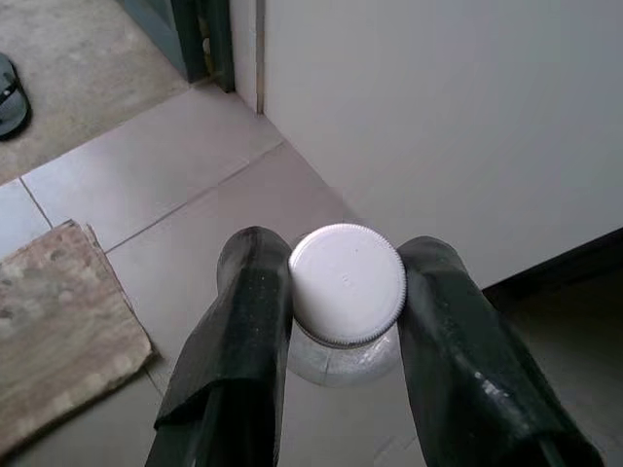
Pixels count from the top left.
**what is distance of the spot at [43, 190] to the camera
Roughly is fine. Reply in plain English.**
792 millimetres.

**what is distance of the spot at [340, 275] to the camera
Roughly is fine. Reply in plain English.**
87 millimetres.

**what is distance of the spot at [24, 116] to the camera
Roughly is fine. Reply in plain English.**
894 millimetres.

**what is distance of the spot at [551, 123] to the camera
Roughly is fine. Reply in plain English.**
389 millimetres.

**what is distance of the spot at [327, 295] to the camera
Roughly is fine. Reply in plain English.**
86 millimetres.

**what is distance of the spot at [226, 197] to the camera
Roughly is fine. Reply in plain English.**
842 millimetres.

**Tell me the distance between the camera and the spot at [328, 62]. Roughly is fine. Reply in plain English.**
603 millimetres or so.

